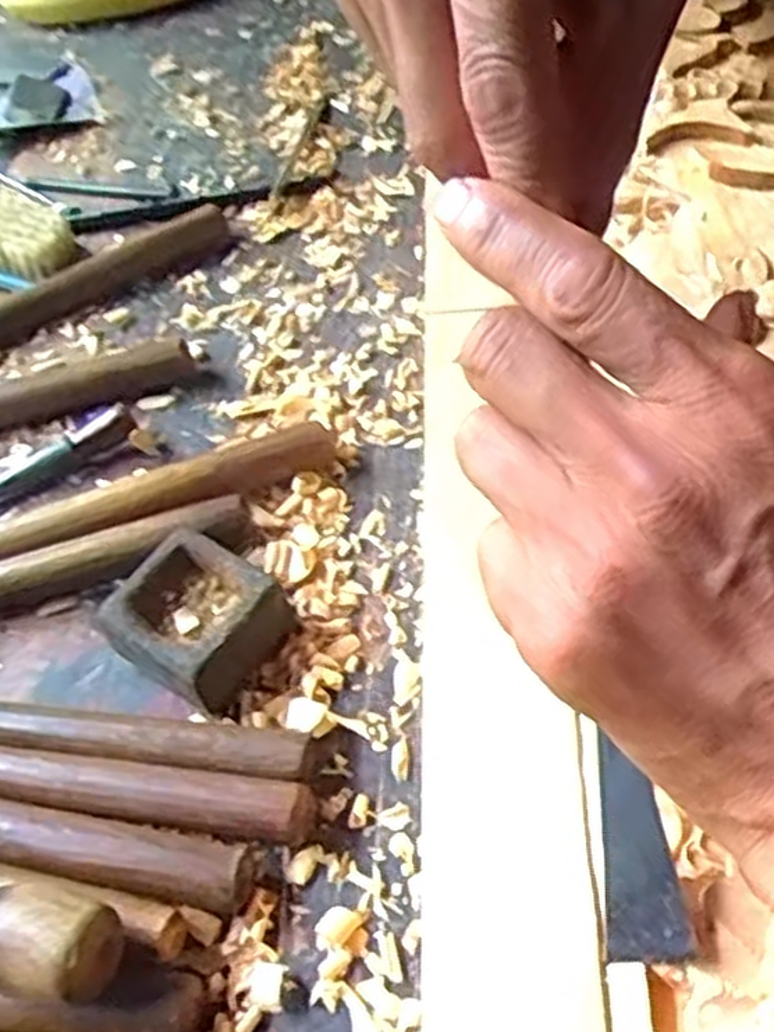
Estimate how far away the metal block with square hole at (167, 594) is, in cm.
33.9
